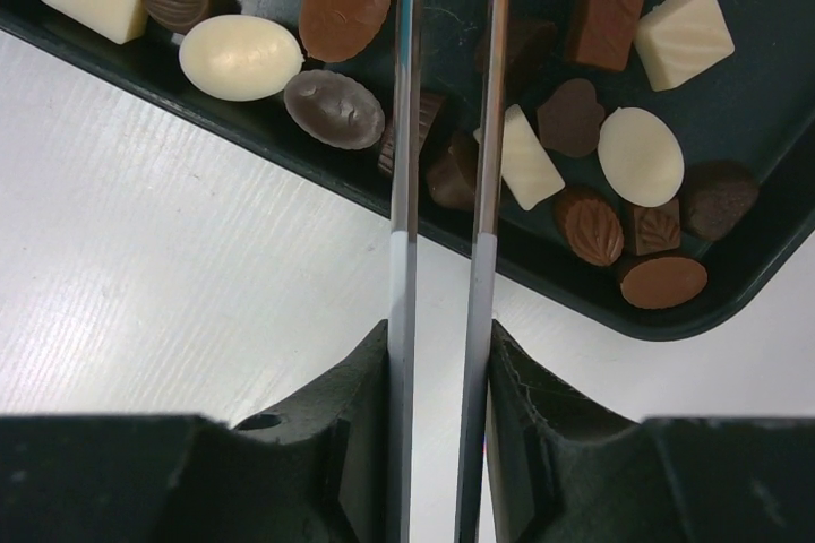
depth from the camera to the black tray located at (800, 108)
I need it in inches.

Depth: 7.4 in.

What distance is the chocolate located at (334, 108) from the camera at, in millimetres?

172 mm.

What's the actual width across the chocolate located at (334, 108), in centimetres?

Roughly 2.4 cm.

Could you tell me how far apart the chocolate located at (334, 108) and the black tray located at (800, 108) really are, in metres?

Roughly 0.178 m in a straight line.

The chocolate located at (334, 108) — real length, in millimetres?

Roughly 37 mm.

